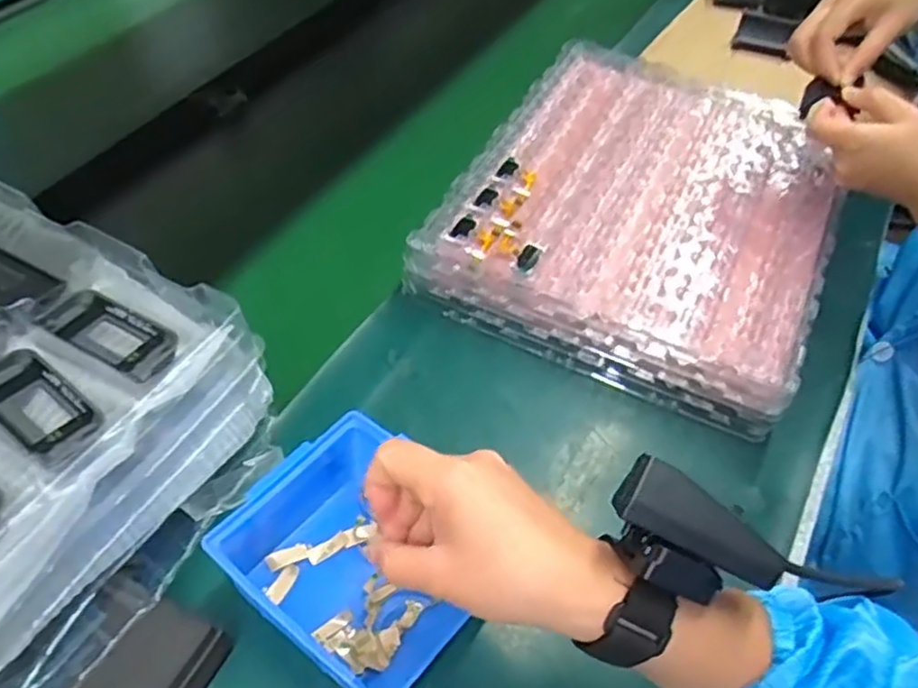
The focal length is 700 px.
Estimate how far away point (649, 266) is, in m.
0.59
